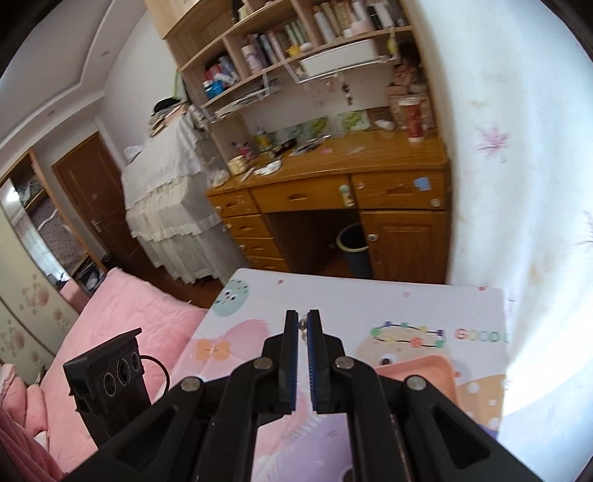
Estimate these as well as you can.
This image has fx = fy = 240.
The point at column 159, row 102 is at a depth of 49.2 in.
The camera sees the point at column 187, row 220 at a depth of 52.7 in.
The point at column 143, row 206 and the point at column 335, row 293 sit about 73.9 in from each other.
